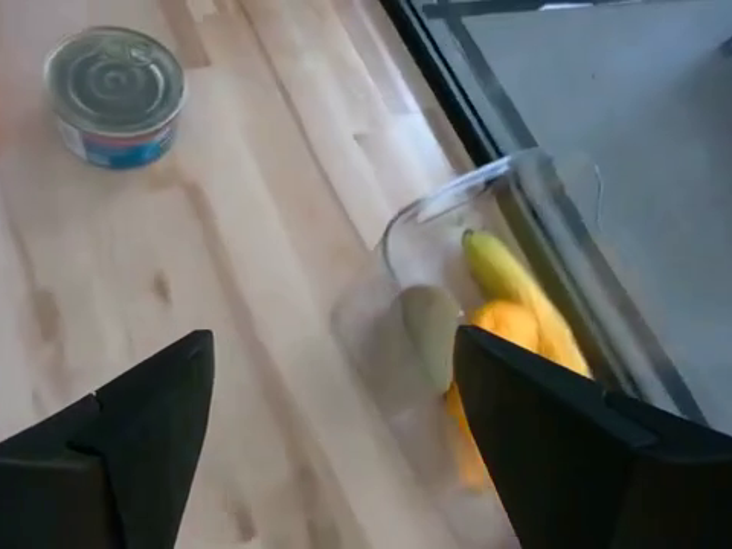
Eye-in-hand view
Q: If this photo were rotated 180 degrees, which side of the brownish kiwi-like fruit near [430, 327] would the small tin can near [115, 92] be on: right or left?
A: right
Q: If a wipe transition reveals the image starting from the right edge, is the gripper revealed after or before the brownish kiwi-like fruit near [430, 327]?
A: after
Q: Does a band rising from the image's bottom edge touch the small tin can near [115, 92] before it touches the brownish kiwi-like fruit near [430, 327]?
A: no
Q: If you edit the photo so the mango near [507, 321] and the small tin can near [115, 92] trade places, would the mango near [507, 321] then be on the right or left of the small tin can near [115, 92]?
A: left
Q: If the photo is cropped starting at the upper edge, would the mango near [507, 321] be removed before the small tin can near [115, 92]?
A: no
